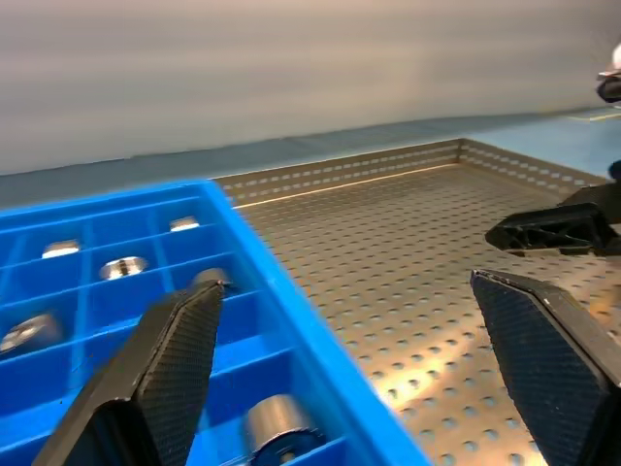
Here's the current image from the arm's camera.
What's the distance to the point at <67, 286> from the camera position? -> It's 28.6 cm away.
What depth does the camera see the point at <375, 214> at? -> Somewhere near 44.4 cm.
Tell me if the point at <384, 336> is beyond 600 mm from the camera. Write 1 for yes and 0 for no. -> 0
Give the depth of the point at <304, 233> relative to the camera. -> Estimated at 40.1 cm.
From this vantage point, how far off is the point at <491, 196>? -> Roughly 48.7 cm from the viewpoint.
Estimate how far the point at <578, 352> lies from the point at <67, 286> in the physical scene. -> ~32.1 cm
